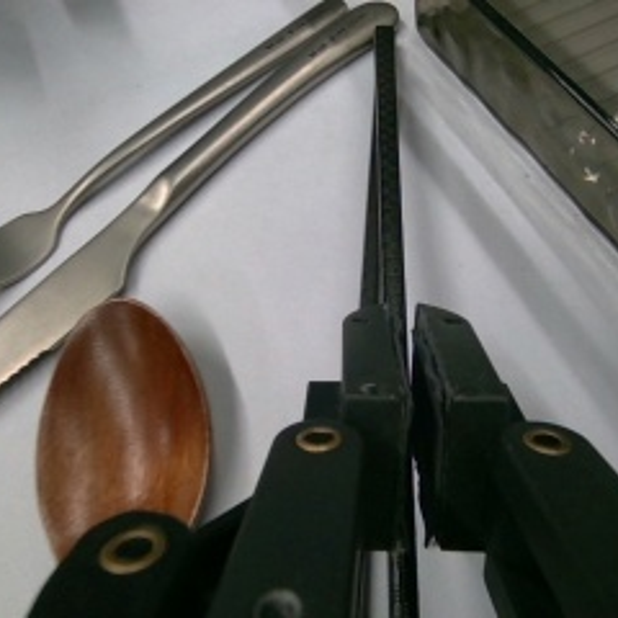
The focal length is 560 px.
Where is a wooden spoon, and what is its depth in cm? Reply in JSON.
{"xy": [127, 426], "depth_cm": 12.2}
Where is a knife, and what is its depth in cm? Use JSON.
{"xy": [29, 330], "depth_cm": 15.2}
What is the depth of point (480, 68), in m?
0.170
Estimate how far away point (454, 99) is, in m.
0.182
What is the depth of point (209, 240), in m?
0.167
